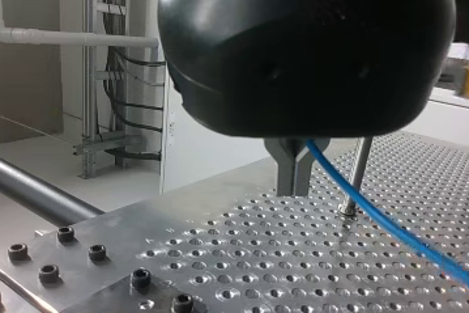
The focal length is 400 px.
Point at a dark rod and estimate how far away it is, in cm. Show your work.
Position in the image: (63, 210)
Edge pixels: (29, 209), (43, 181)
Size in the image = √((43 - 29)² + (209 - 181)²) = 31 px
Physical size ≈ 2.8 cm
Depth = focal length · physical size / size in the image = 400 · 2.8 / 31 = 36.1 cm
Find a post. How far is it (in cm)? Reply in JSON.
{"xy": [348, 210], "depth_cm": 35.3}
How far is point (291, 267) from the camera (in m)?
0.26
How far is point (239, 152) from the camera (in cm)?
157.1
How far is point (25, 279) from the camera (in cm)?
21.0
